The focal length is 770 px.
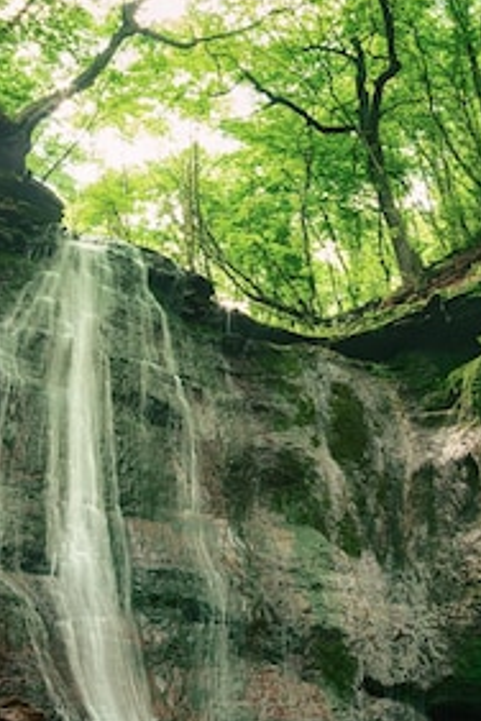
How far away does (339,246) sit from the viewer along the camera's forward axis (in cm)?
2482

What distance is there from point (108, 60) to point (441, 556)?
37.8 feet

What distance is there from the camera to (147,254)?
48.4ft

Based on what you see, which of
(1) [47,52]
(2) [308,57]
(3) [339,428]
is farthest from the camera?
(2) [308,57]

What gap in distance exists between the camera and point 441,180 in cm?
1835

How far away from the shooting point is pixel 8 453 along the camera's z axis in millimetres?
10510

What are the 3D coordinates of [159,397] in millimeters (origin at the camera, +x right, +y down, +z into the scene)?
(-1309, 674, 12652)

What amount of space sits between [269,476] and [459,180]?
10016 mm

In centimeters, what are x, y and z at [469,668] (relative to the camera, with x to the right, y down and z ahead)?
(324, 435, 1014)

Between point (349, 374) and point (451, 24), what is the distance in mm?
8815

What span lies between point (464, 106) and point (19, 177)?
9.32 meters

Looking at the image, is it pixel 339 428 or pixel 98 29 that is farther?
pixel 98 29

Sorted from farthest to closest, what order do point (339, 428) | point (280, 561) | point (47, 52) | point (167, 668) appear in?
point (47, 52), point (339, 428), point (280, 561), point (167, 668)

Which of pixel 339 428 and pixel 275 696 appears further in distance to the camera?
pixel 339 428

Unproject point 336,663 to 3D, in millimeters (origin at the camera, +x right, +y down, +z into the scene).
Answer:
(1420, 4489, 10689)

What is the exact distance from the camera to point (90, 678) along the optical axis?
8.81m

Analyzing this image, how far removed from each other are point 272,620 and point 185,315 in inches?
231

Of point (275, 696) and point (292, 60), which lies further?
point (292, 60)

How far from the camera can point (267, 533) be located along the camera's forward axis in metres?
12.0

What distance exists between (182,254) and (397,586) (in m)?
14.2

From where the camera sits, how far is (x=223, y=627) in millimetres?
10488

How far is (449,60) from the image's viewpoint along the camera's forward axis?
18.2m

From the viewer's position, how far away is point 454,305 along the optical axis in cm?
1420
